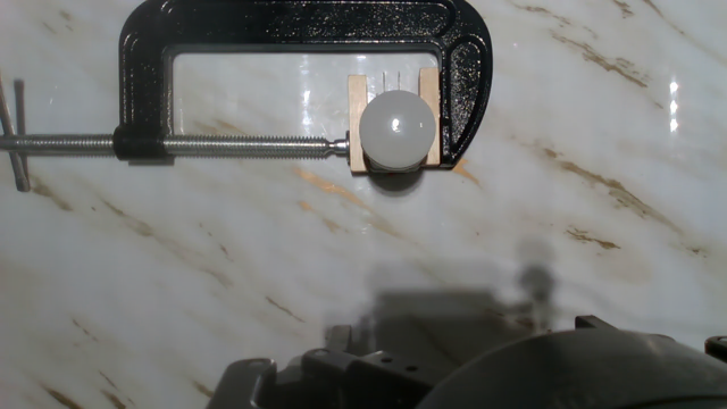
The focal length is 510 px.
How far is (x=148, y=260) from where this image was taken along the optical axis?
0.426 metres

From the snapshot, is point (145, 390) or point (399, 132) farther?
point (145, 390)

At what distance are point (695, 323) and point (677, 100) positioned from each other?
0.185 m

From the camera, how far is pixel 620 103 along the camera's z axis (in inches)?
16.65

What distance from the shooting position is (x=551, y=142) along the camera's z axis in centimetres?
42.4

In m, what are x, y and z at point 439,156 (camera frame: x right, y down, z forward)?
(0.054, -0.040, 0.404)

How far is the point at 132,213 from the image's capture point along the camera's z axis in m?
0.425

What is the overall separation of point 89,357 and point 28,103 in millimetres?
214

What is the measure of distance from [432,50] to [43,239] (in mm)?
355

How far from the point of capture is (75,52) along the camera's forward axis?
0.422 meters

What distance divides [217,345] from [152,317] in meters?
0.058

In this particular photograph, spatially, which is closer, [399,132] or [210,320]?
[399,132]

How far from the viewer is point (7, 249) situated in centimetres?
42.6

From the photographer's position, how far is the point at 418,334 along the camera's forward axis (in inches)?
16.83

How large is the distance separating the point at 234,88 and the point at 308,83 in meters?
0.061

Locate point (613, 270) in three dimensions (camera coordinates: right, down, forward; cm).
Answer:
(20.1, 5.3, 42.7)

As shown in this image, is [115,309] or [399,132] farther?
[115,309]

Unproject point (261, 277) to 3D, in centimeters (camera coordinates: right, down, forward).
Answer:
(-9.1, 5.9, 42.7)

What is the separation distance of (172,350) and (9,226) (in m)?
0.168

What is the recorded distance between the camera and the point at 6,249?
0.426 m

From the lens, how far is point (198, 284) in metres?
0.427
